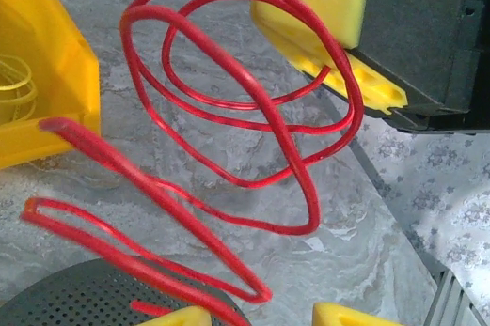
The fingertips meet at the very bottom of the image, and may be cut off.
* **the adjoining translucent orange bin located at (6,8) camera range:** 300 mm
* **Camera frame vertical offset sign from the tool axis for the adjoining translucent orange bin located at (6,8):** Up
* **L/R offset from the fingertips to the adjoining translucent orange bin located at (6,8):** 208 mm left
